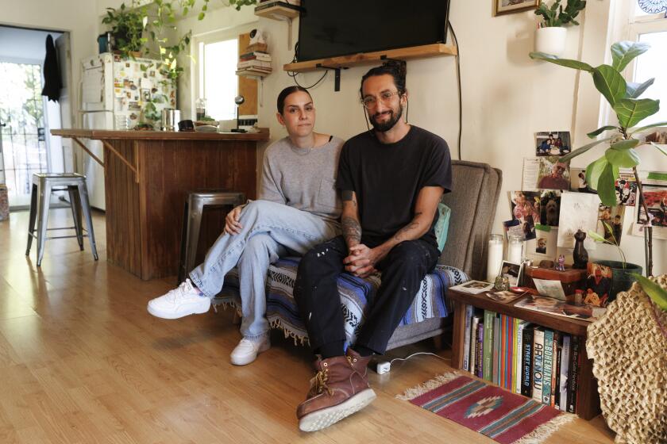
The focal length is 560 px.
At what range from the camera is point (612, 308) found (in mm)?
1770

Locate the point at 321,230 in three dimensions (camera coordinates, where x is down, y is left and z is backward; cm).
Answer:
(4, 5, -248)

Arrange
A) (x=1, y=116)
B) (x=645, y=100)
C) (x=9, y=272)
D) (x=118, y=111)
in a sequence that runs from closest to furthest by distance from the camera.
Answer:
(x=645, y=100)
(x=9, y=272)
(x=118, y=111)
(x=1, y=116)

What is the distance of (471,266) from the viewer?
8.16ft

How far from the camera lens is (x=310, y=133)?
2.62m

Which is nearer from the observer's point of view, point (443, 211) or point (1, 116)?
point (443, 211)

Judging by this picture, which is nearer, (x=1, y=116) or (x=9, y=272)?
(x=9, y=272)

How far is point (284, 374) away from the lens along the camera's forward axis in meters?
2.20

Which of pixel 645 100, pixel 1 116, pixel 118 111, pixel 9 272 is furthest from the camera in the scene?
pixel 1 116

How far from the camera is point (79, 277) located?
357 cm

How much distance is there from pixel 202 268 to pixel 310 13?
1817mm

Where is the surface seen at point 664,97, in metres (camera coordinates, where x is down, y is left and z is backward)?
(-0.46, -1.23, -2.07)

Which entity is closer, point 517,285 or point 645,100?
point 645,100

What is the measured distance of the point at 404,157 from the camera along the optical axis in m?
2.37

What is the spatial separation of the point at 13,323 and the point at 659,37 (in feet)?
10.0

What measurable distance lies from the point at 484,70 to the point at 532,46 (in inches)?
9.8

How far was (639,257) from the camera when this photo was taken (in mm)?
2104

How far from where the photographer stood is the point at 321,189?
2.59 metres

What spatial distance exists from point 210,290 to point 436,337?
99cm

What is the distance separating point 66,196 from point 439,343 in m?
5.88

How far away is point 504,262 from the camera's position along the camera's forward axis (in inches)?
93.0

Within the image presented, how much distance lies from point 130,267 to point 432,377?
90.3 inches

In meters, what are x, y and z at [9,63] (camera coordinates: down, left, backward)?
(-1.88, 3.84, -6.62)
